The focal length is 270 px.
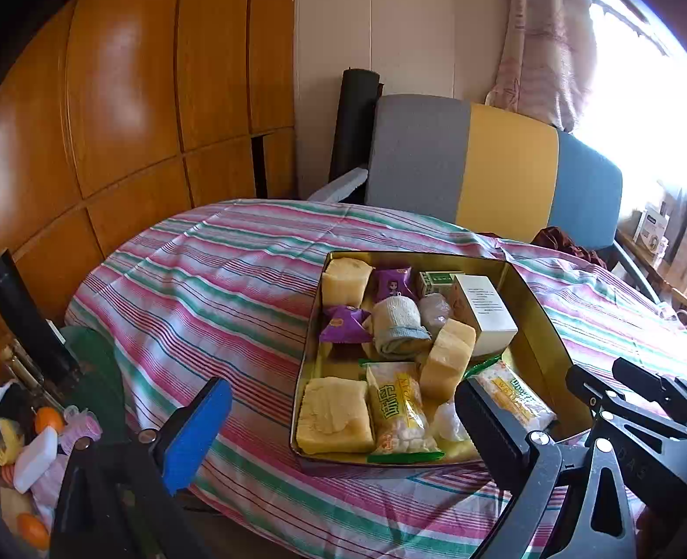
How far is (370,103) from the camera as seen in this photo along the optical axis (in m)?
0.99

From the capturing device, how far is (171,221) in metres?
0.62

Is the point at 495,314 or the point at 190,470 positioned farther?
the point at 495,314

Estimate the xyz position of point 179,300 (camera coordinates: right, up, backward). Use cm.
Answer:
(-24.0, -2.7, -33.9)

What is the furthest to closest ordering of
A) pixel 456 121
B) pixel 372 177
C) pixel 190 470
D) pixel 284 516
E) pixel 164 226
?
pixel 372 177, pixel 456 121, pixel 164 226, pixel 284 516, pixel 190 470

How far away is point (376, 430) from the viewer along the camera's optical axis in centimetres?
18.8

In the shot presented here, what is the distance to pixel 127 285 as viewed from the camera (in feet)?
1.27

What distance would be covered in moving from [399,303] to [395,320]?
0.092 ft

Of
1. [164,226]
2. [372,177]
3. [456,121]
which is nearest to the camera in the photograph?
[164,226]

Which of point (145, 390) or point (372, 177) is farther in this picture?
point (372, 177)

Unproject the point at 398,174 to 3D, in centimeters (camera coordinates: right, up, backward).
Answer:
(21.2, 41.1, -97.9)

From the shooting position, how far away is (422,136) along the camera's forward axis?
2.921ft

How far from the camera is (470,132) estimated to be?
0.81m

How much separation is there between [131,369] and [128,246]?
46.2 centimetres

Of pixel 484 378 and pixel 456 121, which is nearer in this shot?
pixel 484 378

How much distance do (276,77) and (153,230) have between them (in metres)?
0.94

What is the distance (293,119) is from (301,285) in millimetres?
1234

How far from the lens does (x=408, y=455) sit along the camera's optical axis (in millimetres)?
169

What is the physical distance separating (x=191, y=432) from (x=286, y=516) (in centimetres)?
15.6

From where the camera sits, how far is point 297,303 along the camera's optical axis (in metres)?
0.35

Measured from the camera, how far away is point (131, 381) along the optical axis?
0.719 ft

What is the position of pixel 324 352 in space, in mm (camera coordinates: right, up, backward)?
(-20, -79, -285)

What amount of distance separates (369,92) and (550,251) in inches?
37.69
